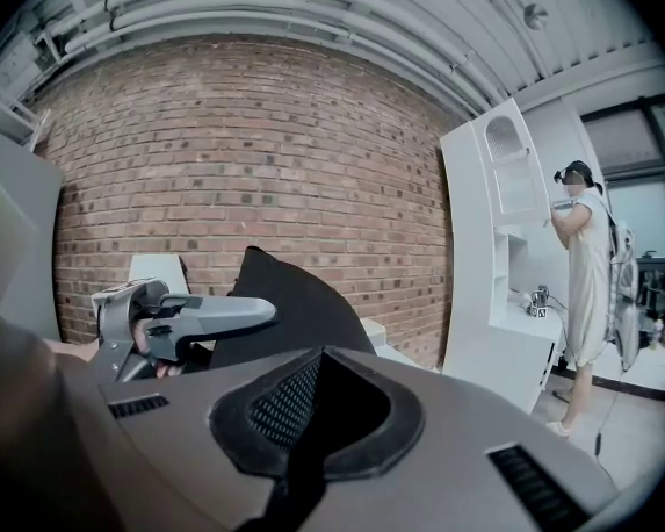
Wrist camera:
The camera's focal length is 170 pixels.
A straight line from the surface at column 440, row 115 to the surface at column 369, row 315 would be 65.2 in long.
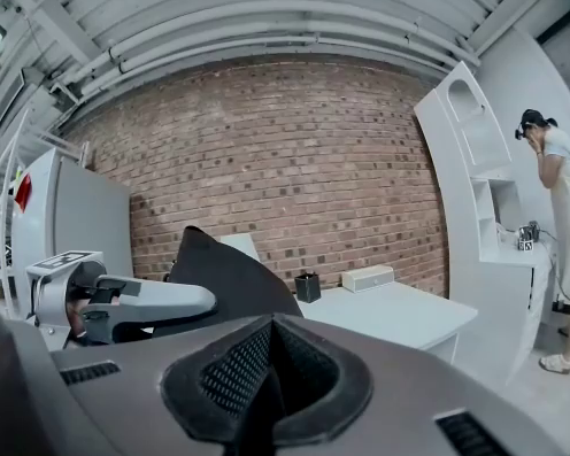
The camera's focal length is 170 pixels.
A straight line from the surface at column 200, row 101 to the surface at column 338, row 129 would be 38.6 in long.
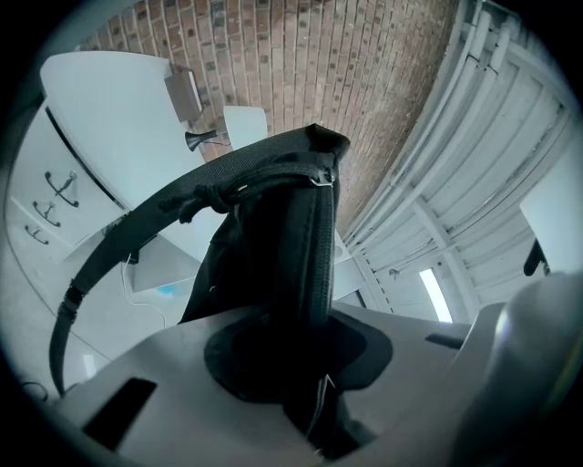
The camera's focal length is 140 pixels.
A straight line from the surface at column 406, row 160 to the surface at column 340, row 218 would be 46.5 in long.
